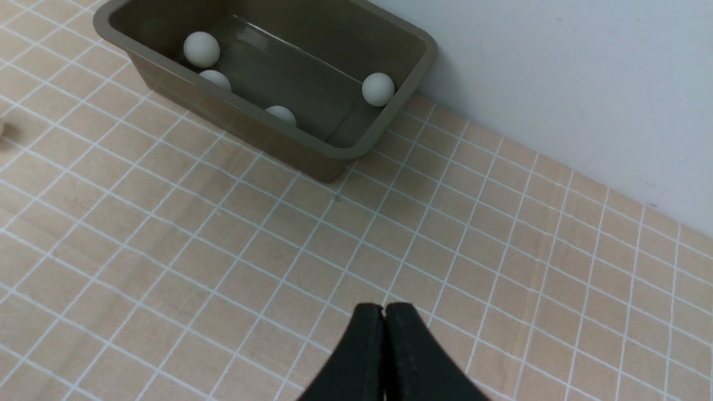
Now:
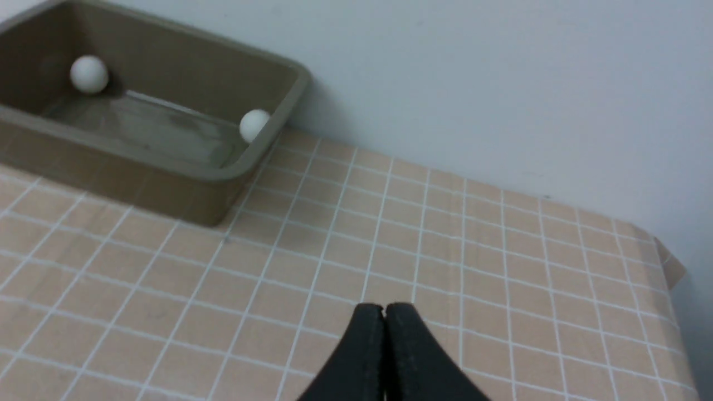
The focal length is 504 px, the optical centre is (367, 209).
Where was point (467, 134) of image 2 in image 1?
[587, 131]
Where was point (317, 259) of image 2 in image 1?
[412, 231]
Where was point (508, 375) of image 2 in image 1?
[565, 379]
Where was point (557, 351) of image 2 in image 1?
[618, 366]
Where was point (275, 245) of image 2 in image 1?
[378, 210]
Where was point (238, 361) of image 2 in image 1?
[333, 312]
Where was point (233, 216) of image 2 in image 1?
[345, 176]
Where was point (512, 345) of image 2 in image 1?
[577, 352]
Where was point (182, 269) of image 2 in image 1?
[298, 219]
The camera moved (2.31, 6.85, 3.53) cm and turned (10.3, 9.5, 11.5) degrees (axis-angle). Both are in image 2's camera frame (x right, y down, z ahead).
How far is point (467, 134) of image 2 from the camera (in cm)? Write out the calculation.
Match in image 1: (587, 131)
Lens distortion: small
Without the rotation = (587, 131) rotated by (-10.3, -9.5, -11.5) degrees = (481, 192)
Disparity in y = 192 - 134 = 58 px
Pixels from centre = 192 - 209 = -17 px
Depth = (focal length × move down - pixels from centre × move ahead) / disparity = (504 × 6.85 - (-17) × 3.53) / 58 = (3452.4 - (-60.01)) / 58 = 3512.41 / 58 = 60.6 cm
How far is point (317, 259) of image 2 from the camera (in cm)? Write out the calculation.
Match in image 1: (412, 231)
Lens distortion: small
Without the rotation = (412, 231) rotated by (-10.3, -9.5, -11.5) degrees = (341, 322)
Disparity in y = 322 - 259 = 63 px
Pixels from centre = 322 - 209 = 113 px
Depth = (focal length × move down - pixels from centre × move ahead) / disparity = (504 × 6.85 - 113 × 3.53) / 63 = (3452.4 - 398.89) / 63 = 3053.51 / 63 = 48.5 cm
